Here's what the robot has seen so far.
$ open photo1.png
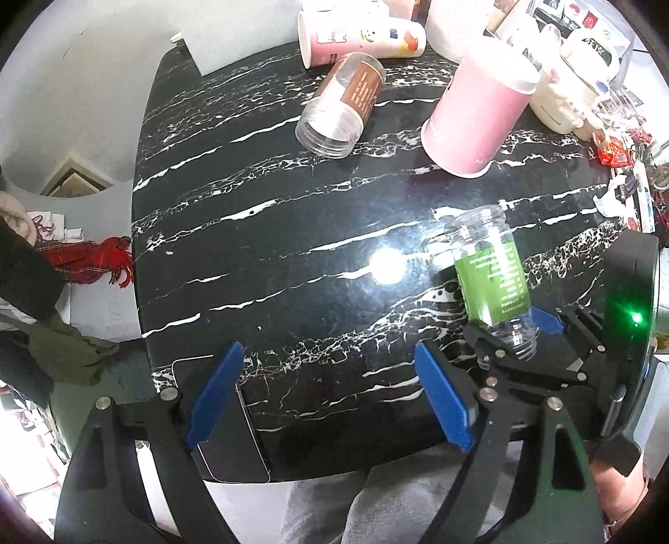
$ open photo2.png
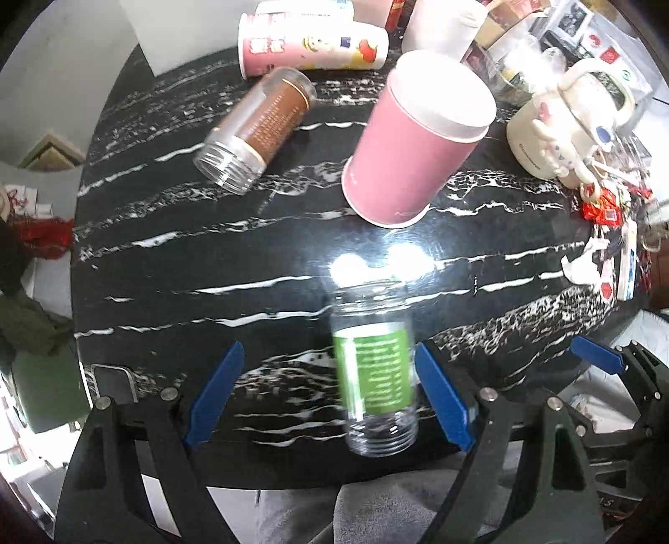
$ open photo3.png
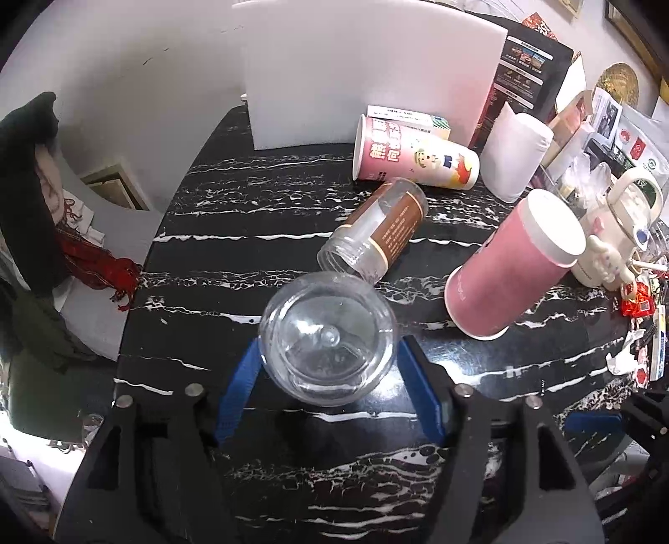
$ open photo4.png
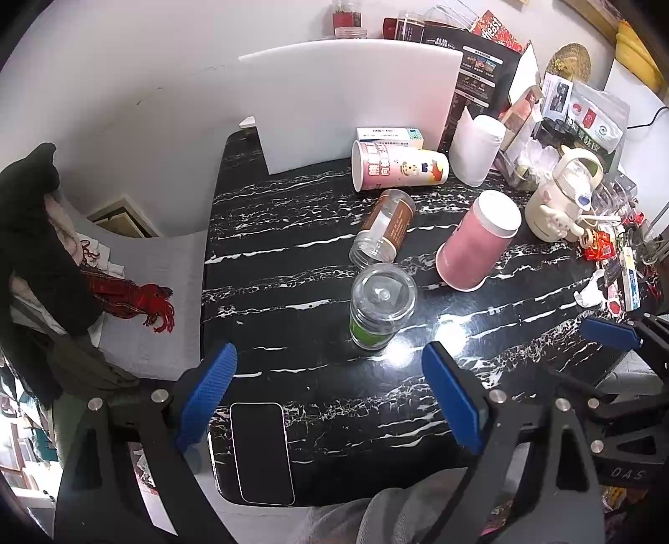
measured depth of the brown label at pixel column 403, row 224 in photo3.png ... 0.227 meters
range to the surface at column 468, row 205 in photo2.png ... 0.238 meters
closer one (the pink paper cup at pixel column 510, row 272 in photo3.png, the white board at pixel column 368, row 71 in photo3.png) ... The pink paper cup
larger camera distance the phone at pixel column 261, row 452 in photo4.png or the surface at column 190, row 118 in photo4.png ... The surface at column 190, row 118 in photo4.png
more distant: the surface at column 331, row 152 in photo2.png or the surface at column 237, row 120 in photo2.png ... The surface at column 331, row 152 in photo2.png
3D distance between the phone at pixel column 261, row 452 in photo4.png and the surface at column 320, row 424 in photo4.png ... 0.086 meters
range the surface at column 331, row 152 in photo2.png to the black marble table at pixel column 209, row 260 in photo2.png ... 0.155 meters
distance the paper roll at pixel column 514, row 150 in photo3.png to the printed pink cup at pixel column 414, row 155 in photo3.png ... 0.158 meters
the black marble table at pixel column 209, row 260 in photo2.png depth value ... 0.216 meters
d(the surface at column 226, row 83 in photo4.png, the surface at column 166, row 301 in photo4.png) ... 0.633 meters
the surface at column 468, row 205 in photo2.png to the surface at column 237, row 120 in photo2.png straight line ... 0.235 meters
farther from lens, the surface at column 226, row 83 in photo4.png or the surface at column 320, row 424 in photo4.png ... The surface at column 226, row 83 in photo4.png
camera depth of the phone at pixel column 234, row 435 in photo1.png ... 0.199 meters
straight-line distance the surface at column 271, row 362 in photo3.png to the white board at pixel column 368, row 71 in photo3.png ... 0.354 meters
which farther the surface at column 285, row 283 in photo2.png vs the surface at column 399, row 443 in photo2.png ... The surface at column 285, row 283 in photo2.png
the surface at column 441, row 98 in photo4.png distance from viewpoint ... 0.348 meters
